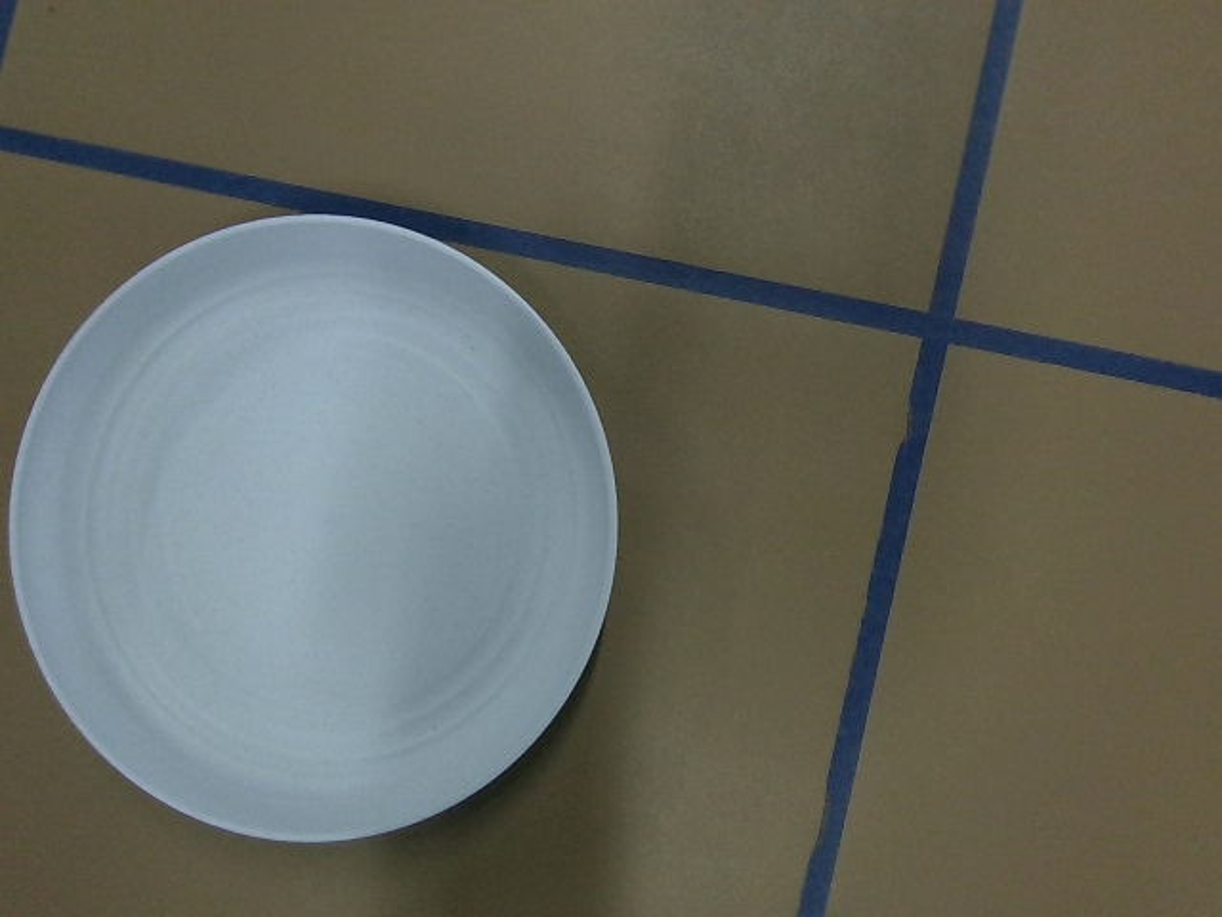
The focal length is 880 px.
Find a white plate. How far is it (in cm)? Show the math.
Position in the image: (312, 520)
Edges: (313, 216), (313, 839)
Size in pixels = 839 - 216 = 623 px
True size ≈ 22.8 cm
Depth = focal length × true size / size in pixels = 880 × 22.8 / 623 = 32.2 cm
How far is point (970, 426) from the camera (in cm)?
33.7
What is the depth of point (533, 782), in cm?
34.3
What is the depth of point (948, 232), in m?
0.340
